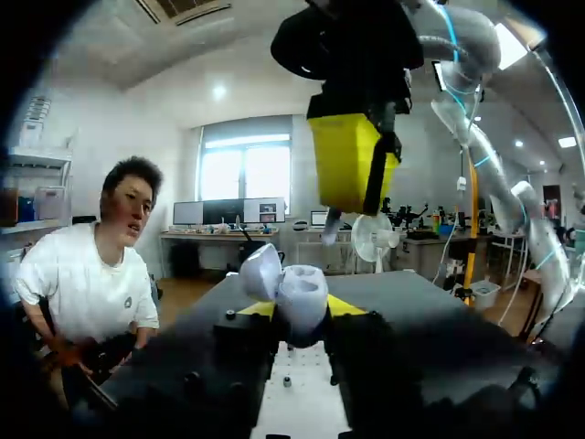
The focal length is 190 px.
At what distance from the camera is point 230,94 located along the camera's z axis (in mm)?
2050

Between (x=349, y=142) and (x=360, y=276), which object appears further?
(x=360, y=276)

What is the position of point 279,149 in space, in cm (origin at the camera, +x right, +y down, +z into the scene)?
(-35.0, -118.8, 291.4)

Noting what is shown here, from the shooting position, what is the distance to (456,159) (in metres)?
2.426

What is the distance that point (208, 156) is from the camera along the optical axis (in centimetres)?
296.0

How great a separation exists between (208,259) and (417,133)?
4074mm

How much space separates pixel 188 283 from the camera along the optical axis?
91.70 inches

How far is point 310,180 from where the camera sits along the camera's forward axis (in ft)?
9.355

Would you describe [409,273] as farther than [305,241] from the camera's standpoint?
No

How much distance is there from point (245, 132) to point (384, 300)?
317.6cm

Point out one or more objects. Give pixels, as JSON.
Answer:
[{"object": "pale lilac earbud case", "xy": [285, 284]}]

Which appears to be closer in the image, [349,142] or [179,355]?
[349,142]

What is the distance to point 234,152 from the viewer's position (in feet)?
9.653

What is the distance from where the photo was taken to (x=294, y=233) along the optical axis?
2.609 metres

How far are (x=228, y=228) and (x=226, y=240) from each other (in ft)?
2.338

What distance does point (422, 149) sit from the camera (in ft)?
8.413

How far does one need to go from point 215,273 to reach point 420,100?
4.371 meters

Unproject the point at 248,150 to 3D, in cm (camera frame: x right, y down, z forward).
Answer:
(-87.4, -121.0, 293.7)
